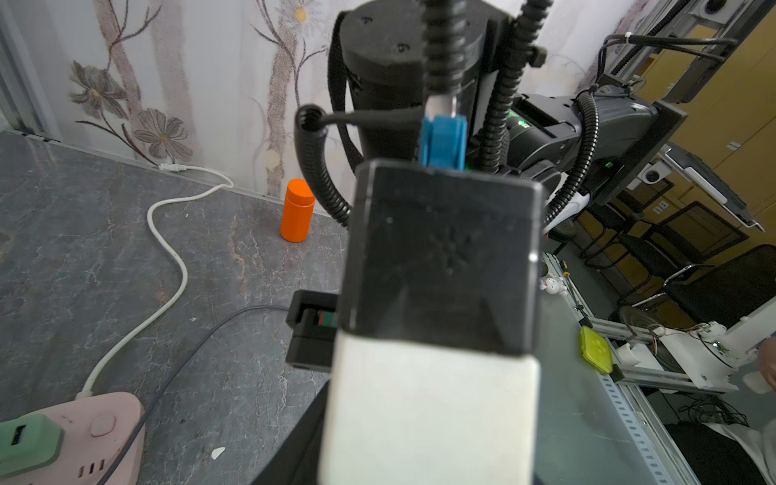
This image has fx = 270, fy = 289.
- Can you tell me how I should move the hand, sideways, vertically and forward or back, to get to the pink power strip located at (98, 420)? Roughly is fine.
- 281 mm to the left, 171 mm down and 95 mm forward.
